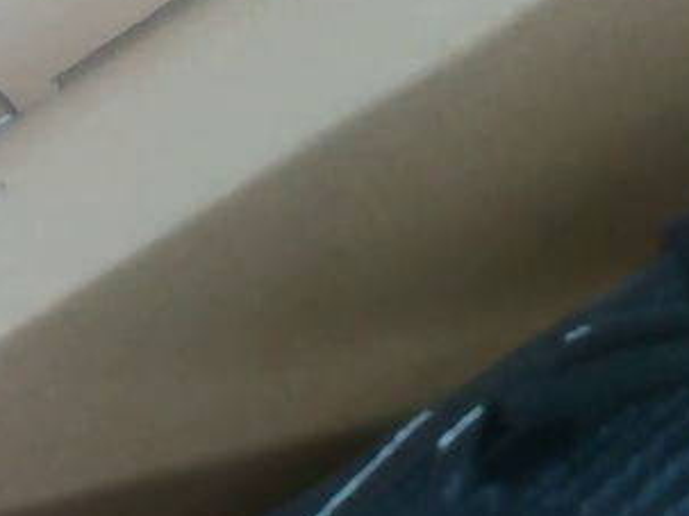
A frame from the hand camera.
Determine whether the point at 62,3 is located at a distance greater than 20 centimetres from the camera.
Yes
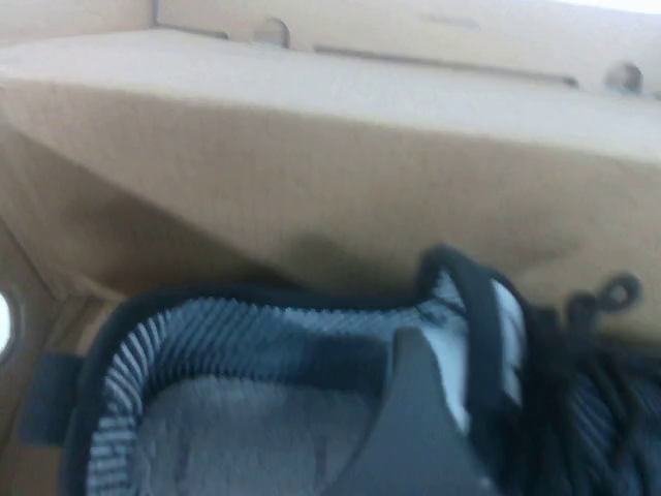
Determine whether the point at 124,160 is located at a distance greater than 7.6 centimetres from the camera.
Yes
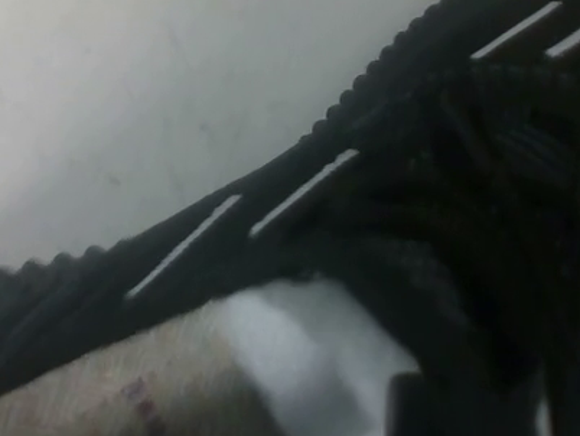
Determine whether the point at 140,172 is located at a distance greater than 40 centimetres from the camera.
No
